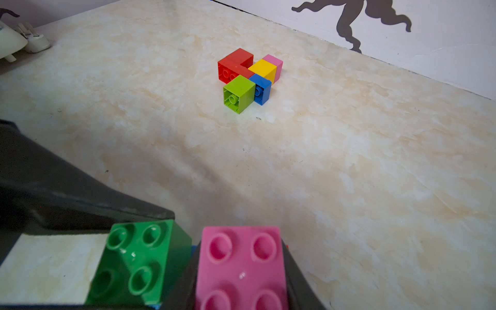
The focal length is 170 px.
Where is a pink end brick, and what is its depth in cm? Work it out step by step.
Position in the image: (241, 274)
Edge pixels: (198, 268), (284, 268)
Apparent span = 284 - 198 = 86 px
Real span: about 3.1 cm
Depth = focal length * real span / apparent span = 170 * 3.1 / 86 = 6.1 cm
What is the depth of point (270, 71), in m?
0.277
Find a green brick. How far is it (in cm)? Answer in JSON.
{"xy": [147, 252], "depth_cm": 7.9}
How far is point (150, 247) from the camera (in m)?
0.079
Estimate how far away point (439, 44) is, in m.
0.341
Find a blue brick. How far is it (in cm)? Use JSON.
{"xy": [264, 84], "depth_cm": 26.0}
